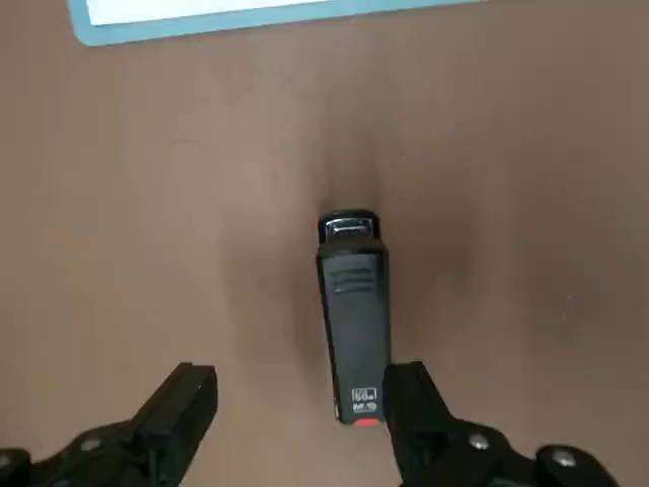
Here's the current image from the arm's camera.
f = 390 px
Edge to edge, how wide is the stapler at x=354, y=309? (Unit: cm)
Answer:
around 3.2 centimetres
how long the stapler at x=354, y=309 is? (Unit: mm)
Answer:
around 123 millimetres
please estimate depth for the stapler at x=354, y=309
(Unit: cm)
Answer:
around 19.0 centimetres
